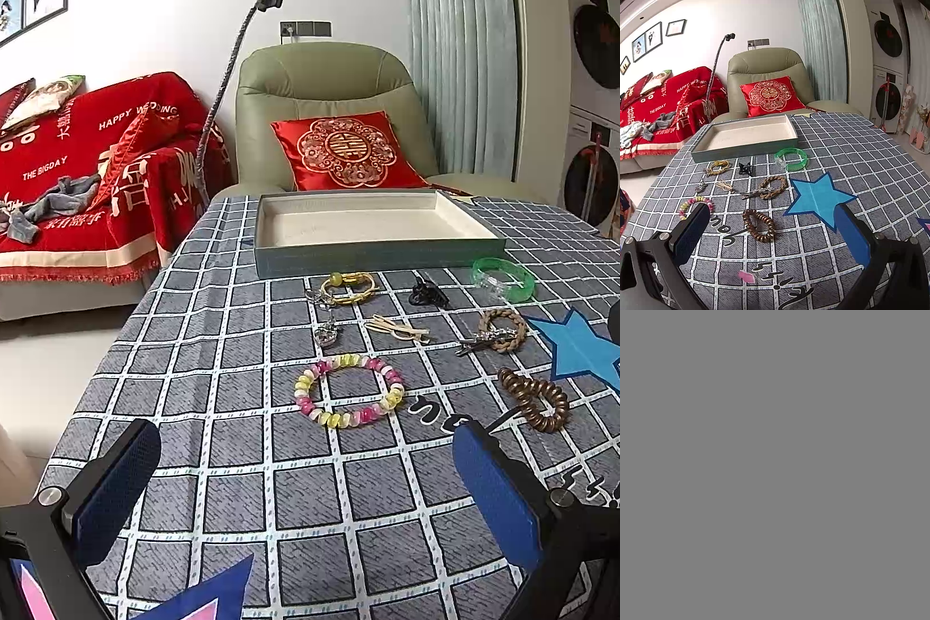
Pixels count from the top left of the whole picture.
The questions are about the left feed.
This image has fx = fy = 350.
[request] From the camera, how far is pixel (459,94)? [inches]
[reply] 43.9 in
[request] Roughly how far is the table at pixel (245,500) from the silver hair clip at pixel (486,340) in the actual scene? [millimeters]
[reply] 217 mm
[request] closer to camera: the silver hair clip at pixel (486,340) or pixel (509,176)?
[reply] the silver hair clip at pixel (486,340)
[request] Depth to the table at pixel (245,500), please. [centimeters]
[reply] 16.6 cm
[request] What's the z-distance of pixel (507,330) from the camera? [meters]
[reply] 0.262 m
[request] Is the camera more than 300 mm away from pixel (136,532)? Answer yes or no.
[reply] no
